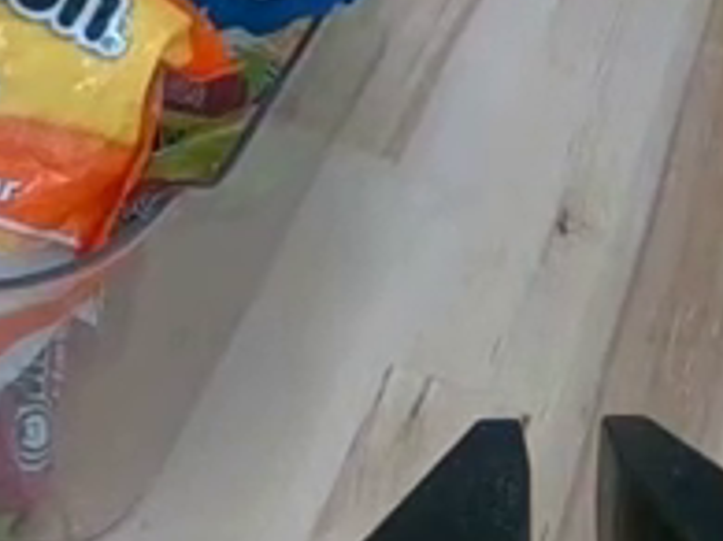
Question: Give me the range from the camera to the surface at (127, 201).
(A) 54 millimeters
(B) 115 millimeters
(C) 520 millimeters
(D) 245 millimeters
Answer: (D)

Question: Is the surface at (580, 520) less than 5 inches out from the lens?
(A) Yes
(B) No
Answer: (B)

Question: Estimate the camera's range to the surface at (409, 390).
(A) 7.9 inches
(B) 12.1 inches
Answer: (B)

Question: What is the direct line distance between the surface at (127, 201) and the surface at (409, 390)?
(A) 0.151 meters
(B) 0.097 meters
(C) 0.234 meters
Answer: (B)

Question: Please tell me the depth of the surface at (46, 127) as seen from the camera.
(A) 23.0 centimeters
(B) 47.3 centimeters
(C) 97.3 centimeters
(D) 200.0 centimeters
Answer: (A)

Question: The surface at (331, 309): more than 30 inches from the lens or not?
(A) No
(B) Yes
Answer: (A)

